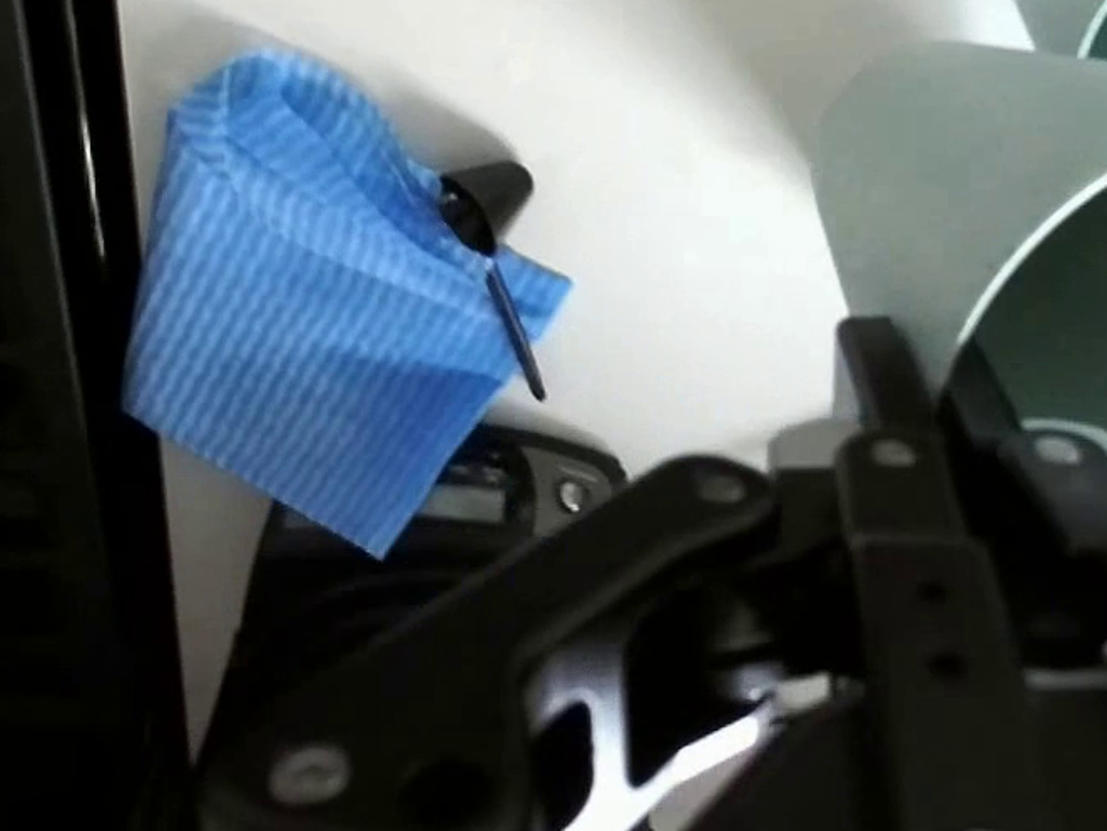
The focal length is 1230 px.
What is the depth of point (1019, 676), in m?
0.088
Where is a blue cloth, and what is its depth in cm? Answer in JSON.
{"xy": [321, 361], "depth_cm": 48.1}
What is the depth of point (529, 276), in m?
0.472
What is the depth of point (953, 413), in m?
0.142
